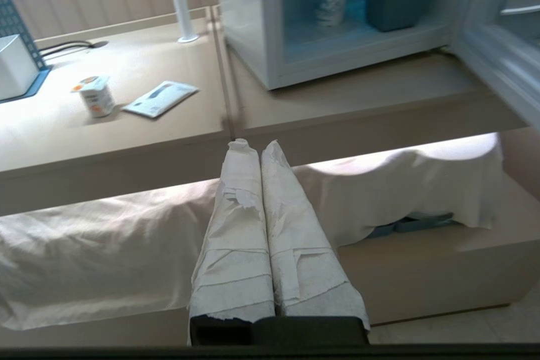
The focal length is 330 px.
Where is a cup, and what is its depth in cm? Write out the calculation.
Pixel: (96, 94)
Endpoints: (85, 79), (112, 110)
Span in pixels = √((112 - 85)² + (110 - 79)²) = 41 px
Physical span ≈ 7.3 cm
Distance = focal length × physical span / span in pixels = 330 × 7.3 / 41 = 58.8 cm
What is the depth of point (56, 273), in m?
0.878
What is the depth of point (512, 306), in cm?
108.8
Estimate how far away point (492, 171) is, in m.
0.786
